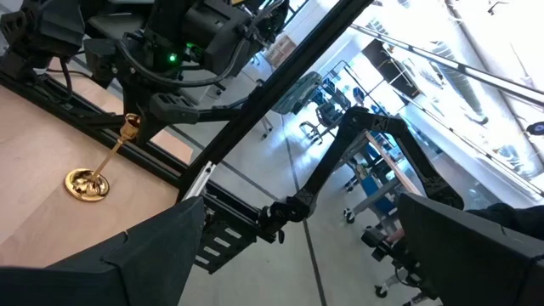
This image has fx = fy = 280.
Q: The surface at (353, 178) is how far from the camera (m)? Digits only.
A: 5.05
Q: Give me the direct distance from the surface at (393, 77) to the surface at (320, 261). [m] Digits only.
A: 3.54
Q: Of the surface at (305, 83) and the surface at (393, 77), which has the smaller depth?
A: surface at (305, 83)
